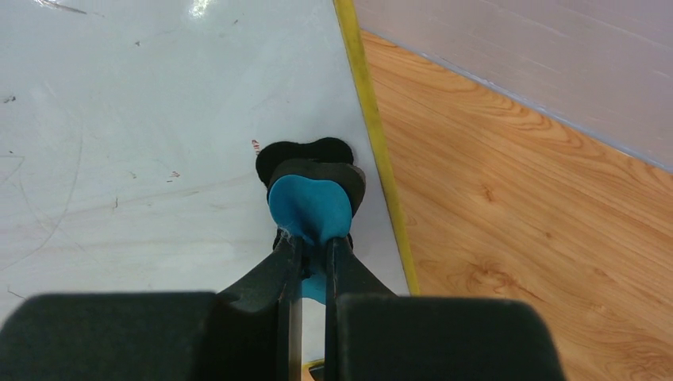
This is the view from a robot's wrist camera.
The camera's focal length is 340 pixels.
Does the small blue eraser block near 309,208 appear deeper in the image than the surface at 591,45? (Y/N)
N.

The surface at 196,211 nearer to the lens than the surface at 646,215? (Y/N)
Y.

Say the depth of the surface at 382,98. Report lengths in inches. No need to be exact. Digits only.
13

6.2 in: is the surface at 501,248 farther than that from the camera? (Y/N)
Y.

